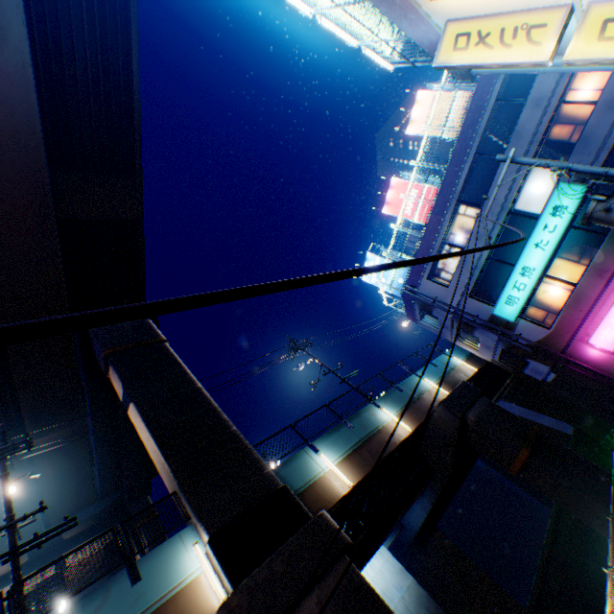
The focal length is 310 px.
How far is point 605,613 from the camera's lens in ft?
26.5

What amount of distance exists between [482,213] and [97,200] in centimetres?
2175

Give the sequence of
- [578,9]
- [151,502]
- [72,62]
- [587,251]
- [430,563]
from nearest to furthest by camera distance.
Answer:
[578,9], [72,62], [587,251], [430,563], [151,502]

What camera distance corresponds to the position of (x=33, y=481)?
800 inches

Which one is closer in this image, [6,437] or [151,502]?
[6,437]

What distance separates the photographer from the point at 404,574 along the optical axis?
1794cm

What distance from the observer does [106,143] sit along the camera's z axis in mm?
15539

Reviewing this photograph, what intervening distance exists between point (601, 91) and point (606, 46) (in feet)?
43.4

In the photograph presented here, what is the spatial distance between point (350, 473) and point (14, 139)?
63.3 feet

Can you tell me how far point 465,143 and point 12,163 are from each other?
74.9 ft

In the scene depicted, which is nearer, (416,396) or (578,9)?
(578,9)

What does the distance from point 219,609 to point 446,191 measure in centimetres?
2251

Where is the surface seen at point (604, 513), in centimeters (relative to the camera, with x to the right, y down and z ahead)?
(1296, 900, 1336)

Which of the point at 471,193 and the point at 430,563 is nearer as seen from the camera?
the point at 471,193

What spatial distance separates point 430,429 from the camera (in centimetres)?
1789

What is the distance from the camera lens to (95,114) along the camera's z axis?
1485 centimetres

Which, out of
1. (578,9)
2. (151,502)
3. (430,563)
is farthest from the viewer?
(151,502)

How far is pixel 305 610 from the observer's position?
27.0 feet

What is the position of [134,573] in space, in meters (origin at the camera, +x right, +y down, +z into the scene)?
(-4.92, 7.60, 8.77)

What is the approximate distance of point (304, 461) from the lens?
43.1 feet

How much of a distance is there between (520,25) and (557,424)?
49.7 metres

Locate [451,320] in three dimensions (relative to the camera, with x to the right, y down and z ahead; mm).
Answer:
(9994, 963, 21250)

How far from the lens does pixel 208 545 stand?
9.30 metres
